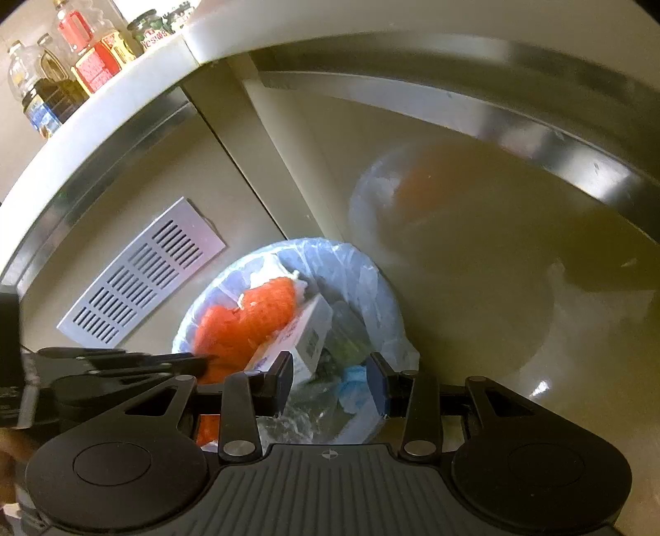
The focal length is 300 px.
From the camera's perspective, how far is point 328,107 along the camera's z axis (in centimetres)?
14.2

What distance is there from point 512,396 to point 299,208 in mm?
322

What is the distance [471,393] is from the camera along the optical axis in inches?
3.03

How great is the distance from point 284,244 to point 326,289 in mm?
68

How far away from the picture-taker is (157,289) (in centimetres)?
31.8

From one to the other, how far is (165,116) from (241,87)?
0.245ft

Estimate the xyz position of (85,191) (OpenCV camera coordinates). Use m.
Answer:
(-0.225, -0.087, 0.211)

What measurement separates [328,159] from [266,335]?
0.544ft

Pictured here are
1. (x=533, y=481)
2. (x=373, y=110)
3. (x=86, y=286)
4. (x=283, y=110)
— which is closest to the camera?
(x=533, y=481)

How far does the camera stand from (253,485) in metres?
0.046

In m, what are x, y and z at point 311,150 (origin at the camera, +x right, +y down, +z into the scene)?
(-0.013, -0.099, 0.213)

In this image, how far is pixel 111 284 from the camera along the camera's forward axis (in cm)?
28.0

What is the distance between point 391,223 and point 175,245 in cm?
23.4

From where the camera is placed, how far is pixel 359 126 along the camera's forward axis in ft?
0.430

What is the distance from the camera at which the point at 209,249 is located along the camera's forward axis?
32.7 cm

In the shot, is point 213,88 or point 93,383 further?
point 213,88

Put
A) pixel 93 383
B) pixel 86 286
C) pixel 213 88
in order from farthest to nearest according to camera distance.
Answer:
1. pixel 86 286
2. pixel 213 88
3. pixel 93 383

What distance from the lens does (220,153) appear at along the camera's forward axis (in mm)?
271

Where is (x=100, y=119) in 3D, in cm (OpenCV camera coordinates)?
(-18.3, -13.2, 17.1)

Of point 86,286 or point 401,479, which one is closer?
point 401,479

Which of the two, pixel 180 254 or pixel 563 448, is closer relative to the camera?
pixel 563 448

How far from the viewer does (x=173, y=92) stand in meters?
0.204

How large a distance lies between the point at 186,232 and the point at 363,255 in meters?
0.184
